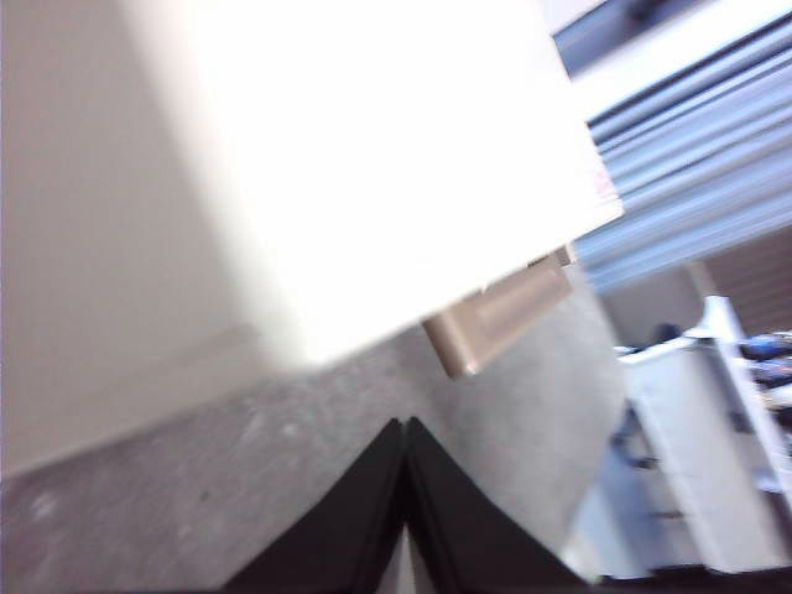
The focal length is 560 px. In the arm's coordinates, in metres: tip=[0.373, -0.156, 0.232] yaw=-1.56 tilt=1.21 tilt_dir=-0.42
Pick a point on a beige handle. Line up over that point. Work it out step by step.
Beige handle: pixel (495, 317)
Where the gripper would land: (42, 578)
Gap right in the picture ≈ 0.064 m
Gap up in the picture ≈ 0.071 m
Picture right, in the arm's axes = (cos(yaw), sin(yaw)) = (cos(-1.56), sin(-1.56)) = (0.011, -1.000)
Picture up, in the arm's axes = (-sin(yaw), cos(yaw)) = (1.000, 0.011)
Move = gap right * picture right + gap up * picture up = 0.064 * (0.011, -1.000) + 0.071 * (1.000, 0.011) = (0.072, -0.063) m
Target = tip + move = (0.373, -0.156) + (0.072, -0.063) = (0.445, -0.219) m
Length of the move = sqrt(0.072^2 + (-0.063)^2) = 0.096 m
Lined up before the move (within 0.02 m)? 0.096 >= 0.02, so no
